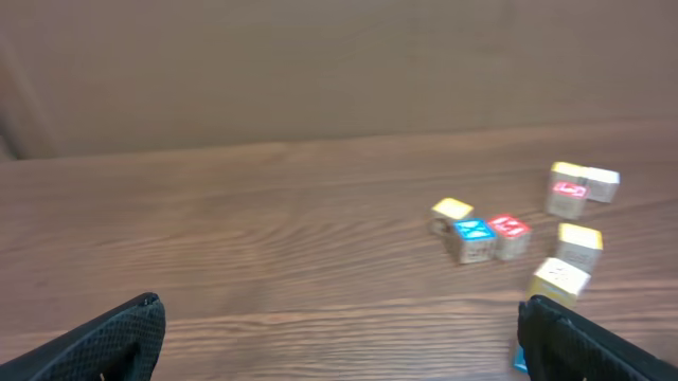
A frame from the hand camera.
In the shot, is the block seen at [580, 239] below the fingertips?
No
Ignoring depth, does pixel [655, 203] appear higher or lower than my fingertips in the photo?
Higher
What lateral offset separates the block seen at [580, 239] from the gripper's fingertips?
22.2 cm to the right
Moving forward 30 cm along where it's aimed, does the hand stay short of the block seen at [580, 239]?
No
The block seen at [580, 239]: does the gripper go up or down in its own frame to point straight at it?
Down
